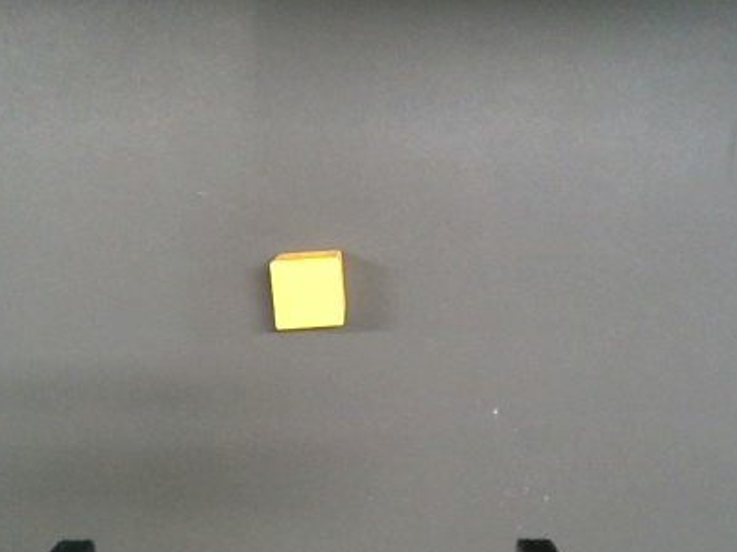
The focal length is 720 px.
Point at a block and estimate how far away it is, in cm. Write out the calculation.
Pixel: (307, 277)
Edges: (305, 251), (310, 327)
Apparent size = √((310 − 305)² + (327 − 251)²) = 76 px
Physical size ≈ 5.6 cm
Distance = focal length × physical size ÷ apparent size = 720 × 5.6 ÷ 76 = 53.1 cm
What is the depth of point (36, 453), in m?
0.592
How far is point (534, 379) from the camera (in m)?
0.572
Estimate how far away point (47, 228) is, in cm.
55.9
